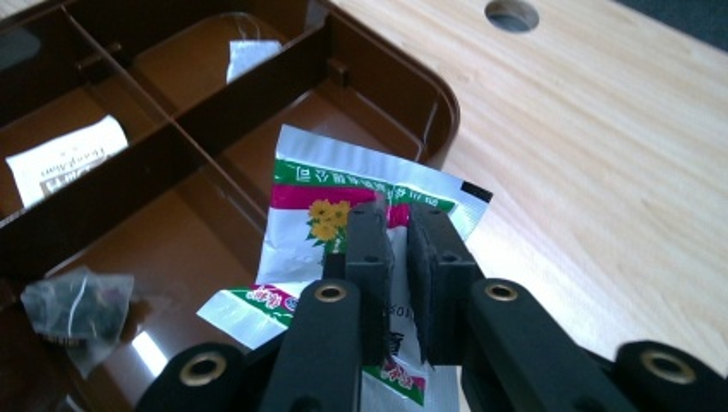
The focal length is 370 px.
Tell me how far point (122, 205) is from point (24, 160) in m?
0.084

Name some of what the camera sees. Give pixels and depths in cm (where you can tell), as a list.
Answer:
- small foil sachet [361,194]: 10.7 cm
- dark crinkled packet [78,309]: 18.0 cm
- pale packet [249,55]
- white printed slip [66,158]: 24.6 cm

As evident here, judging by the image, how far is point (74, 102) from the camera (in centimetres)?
27.5

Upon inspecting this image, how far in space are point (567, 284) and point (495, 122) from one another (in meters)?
0.127

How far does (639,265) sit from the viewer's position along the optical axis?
0.778ft

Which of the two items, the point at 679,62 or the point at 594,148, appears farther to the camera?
the point at 679,62

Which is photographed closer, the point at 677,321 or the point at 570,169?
the point at 677,321

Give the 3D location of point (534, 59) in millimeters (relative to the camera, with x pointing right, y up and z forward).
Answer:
(147, 125, 318)

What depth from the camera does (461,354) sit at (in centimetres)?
7.7

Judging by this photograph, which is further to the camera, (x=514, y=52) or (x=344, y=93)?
(x=514, y=52)

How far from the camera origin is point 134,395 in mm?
191

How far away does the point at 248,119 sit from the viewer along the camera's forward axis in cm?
25.9

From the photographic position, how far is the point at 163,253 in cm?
22.6

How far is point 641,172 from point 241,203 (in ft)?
0.919

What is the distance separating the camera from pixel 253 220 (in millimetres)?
234

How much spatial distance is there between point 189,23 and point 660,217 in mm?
391

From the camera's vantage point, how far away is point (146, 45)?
29.9 cm

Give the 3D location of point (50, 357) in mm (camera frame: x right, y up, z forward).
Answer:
(-159, -77, 188)
